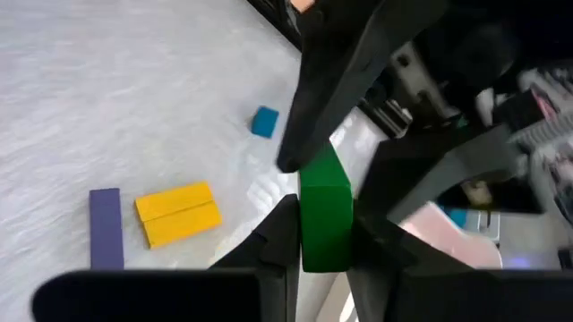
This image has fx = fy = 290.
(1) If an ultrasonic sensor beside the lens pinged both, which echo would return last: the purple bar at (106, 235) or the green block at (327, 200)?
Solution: the purple bar
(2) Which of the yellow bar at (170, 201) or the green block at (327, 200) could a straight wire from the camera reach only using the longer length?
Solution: the yellow bar
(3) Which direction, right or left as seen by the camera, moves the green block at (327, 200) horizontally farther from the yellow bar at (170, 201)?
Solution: right
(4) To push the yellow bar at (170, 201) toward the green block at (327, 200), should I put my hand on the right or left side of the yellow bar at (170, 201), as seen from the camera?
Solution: left
